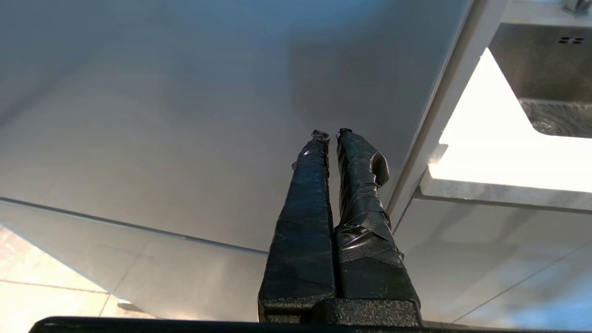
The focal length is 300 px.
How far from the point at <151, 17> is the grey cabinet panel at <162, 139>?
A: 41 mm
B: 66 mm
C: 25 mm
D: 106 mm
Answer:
D
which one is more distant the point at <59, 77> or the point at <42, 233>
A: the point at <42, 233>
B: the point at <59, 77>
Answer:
A
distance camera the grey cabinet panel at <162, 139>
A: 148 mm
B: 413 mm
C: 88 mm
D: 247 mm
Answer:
D
